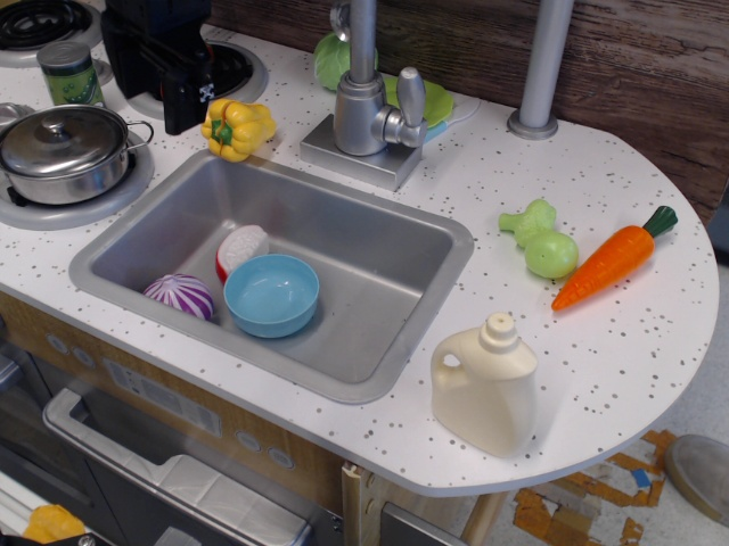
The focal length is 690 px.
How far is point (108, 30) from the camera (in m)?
0.44
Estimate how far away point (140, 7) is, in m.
0.40
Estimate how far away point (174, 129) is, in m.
0.45
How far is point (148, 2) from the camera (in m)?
0.40
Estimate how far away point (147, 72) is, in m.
0.48
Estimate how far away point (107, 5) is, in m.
0.44
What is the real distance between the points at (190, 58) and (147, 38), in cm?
3.3
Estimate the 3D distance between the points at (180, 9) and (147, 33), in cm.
2.4
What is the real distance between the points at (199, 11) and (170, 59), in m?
0.04
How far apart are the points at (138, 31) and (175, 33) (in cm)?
2.2
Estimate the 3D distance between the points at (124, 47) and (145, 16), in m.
0.05
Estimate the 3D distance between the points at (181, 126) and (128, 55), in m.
0.07
